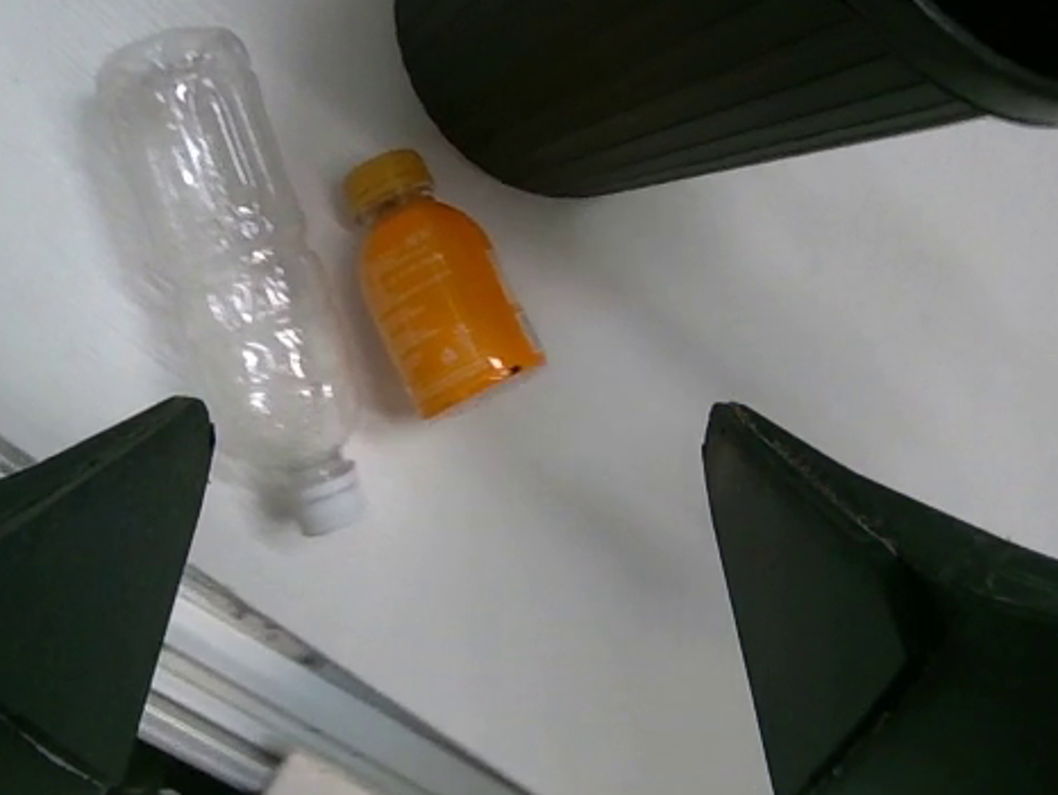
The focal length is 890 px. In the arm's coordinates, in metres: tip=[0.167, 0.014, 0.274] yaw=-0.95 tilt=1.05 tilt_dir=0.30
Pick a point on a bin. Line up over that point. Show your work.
Bin: at (684, 19)
Where the gripper would land: (179, 401)
Gap right in the picture: about 0.108 m
Gap up in the picture: about 0.115 m
Picture right, in the arm's axes = (cos(yaw), sin(yaw)) = (cos(-0.95), sin(-0.95)) = (0.582, -0.813)
Picture up, in the arm's axes = (-sin(yaw), cos(yaw)) = (0.813, 0.582)
Move = gap right * picture right + gap up * picture up = 0.108 * (0.582, -0.813) + 0.115 * (0.813, 0.582) = (0.156, -0.021) m
New position = tip + move = (0.167, 0.014) + (0.156, -0.021) = (0.323, -0.007) m
Length of the move = sqrt(0.156^2 + (-0.021)^2) = 0.157 m
Already lined up (within 0.02 m)? 0.157 >= 0.02, so no
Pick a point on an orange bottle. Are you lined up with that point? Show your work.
Orange bottle: at (439, 291)
Where the gripper would land: (179, 401)
Gap right in the picture: about 0.095 m
Gap up in the picture: about 0.047 m
Picture right, in the arm's axes = (cos(yaw), sin(yaw)) = (cos(-0.95), sin(-0.95)) = (0.582, -0.813)
Picture up, in the arm's axes = (-sin(yaw), cos(yaw)) = (0.813, 0.582)
Move = gap right * picture right + gap up * picture up = 0.095 * (0.582, -0.813) + 0.047 * (0.813, 0.582) = (0.094, -0.050) m
New position = tip + move = (0.167, 0.014) + (0.094, -0.050) = (0.261, -0.036) m
Length of the move = sqrt(0.094^2 + (-0.050)^2) = 0.106 m
Lined up (within 0.02 m)? 0.106 >= 0.02, so no
